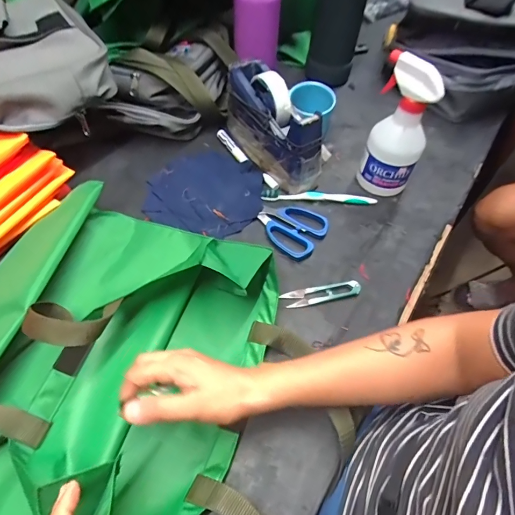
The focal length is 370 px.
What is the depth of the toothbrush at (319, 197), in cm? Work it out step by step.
Edges: (262, 195), (377, 200)
Actual size across the line of sight ≈ 17.6 cm
Size in pixels = sqrt((377 - 262)^2 + (200 - 195)^2) = 115 px
Depth = focal length * actual size / size in pixels = 370 * 17.6 / 115 = 56.6 cm
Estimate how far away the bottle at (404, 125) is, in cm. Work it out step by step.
Edges: (421, 58), (382, 196)
Actual size across the line of sight ≈ 20.4 cm
Size in pixels = sqrt((421 - 382)^2 + (196 - 58)^2) = 143 px
Depth = focal length * actual size / size in pixels = 370 * 20.4 / 143 = 52.8 cm
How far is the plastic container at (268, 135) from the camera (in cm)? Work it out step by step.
Edges: (228, 81), (320, 172)
Actual size across the line of sight ≈ 20.1 cm
Size in pixels = sqrt((320 - 228)^2 + (172 - 81)^2) = 129 px
Depth = focal length * actual size / size in pixels = 370 * 20.1 / 129 = 57.7 cm
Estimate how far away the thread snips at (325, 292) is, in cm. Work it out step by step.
Edges: (280, 299), (360, 285)
Actual size across the line of sight ≈ 10.5 cm
Size in pixels = sqrt((360 - 280)^2 + (299 - 285)^2) = 81 px
Depth = focal length * actual size / size in pixels = 370 * 10.5 / 81 = 48.0 cm
